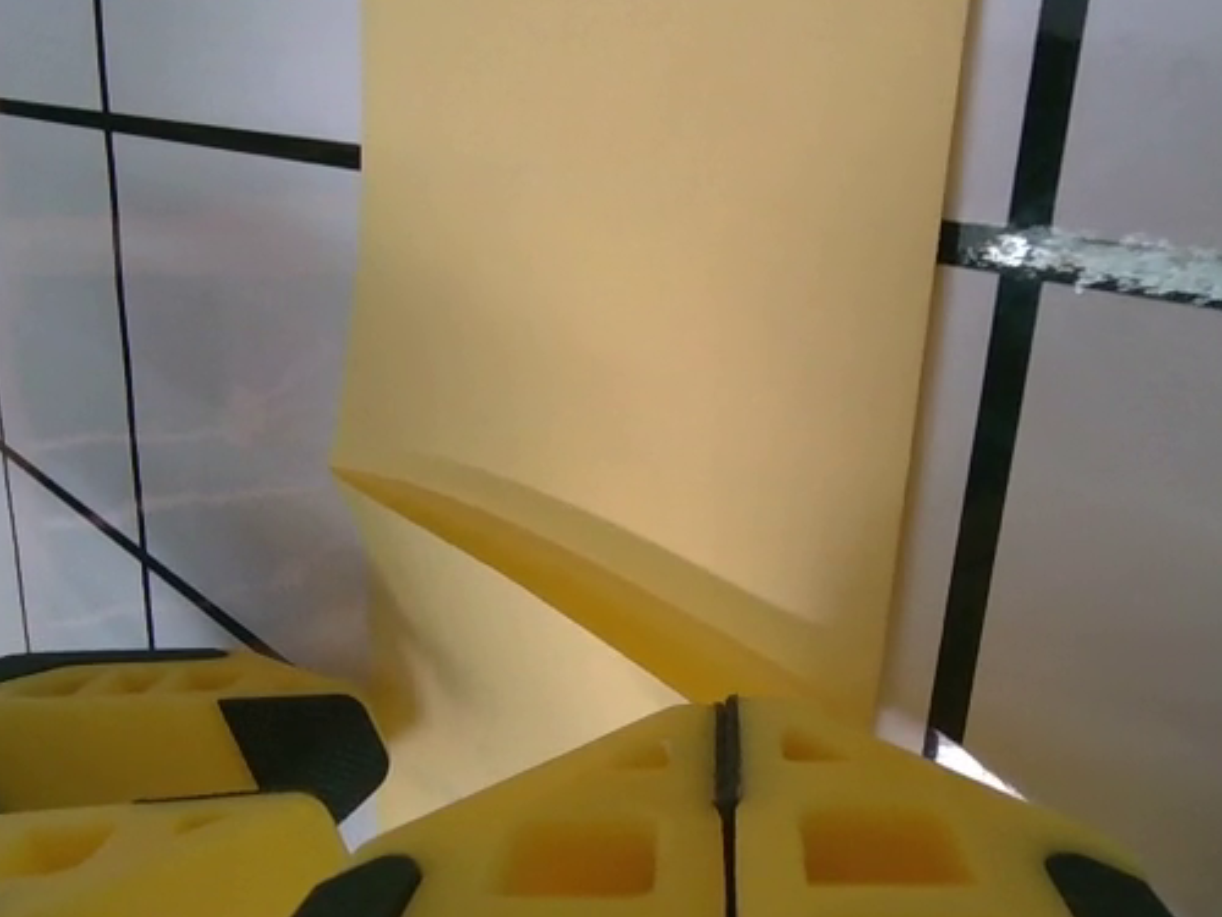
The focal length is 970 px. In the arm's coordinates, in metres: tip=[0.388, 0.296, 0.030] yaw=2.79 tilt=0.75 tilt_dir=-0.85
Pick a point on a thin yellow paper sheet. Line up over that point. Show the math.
Thin yellow paper sheet: at (663, 35)
Where the gripper would land: (823, 697)
Error right in the picture ≈ -0.018 m
Error up in the picture ≈ 0.071 m
Picture right, in the arm's axes = (cos(yaw), sin(yaw)) = (cos(2.79), sin(2.79)) = (-0.939, 0.344)
Picture up, in the arm's axes = (-sin(yaw), cos(yaw)) = (-0.344, -0.939)
Move = error right × picture right + error up × picture up = -0.018 × (-0.939, 0.344) + 0.071 × (-0.344, -0.939) = (-0.008, -0.073) m
New position = tip + move = (0.388, 0.296) + (-0.008, -0.073) = (0.380, 0.223) m
Length of the move = √((-0.008)² + (-0.073)²) = 0.073 m
Lined up already (within 0.02 m)? 0.073 ≥ 0.02, so no
